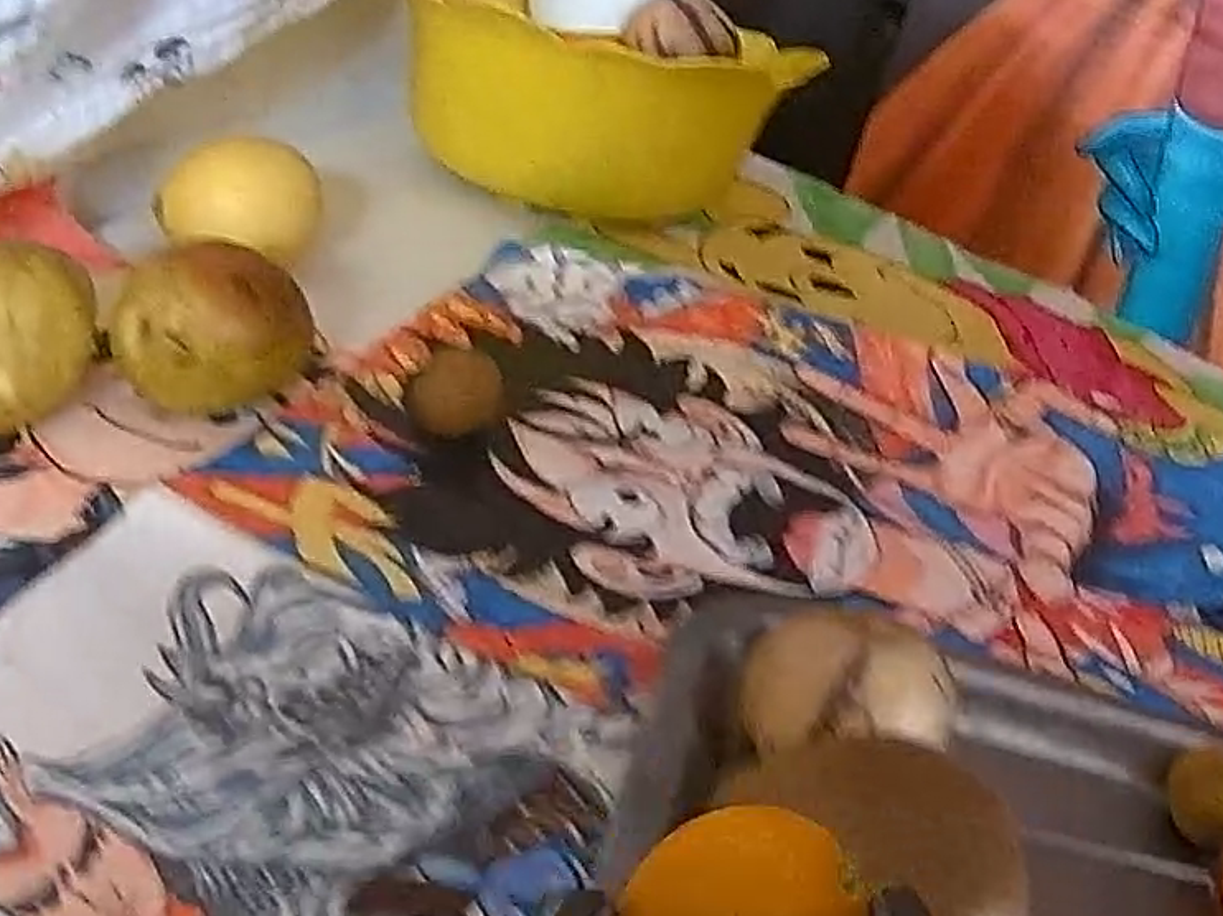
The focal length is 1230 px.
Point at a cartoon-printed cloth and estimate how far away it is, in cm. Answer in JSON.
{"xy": [73, 638], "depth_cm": 24.2}
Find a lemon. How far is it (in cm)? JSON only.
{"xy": [238, 196], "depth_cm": 39.0}
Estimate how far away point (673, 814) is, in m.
0.25
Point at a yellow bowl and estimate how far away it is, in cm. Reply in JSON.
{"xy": [592, 119], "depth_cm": 50.4}
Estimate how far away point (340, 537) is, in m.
0.30
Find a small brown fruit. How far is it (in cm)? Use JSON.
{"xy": [460, 386], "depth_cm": 36.1}
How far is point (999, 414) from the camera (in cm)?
47.2
